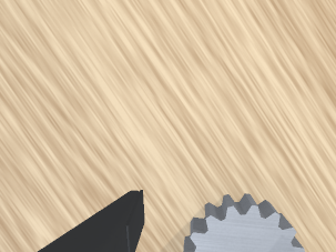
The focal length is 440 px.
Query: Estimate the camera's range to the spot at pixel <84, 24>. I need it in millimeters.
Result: 178 mm from the camera.
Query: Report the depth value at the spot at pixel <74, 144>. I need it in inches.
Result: That's 7.1 in.
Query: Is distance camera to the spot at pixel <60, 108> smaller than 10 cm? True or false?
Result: false
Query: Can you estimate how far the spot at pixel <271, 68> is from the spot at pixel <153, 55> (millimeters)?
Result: roughly 47 mm
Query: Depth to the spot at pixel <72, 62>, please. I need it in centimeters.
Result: About 17.9 cm.
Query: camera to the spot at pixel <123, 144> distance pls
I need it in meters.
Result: The spot at pixel <123, 144> sits about 0.179 m away.
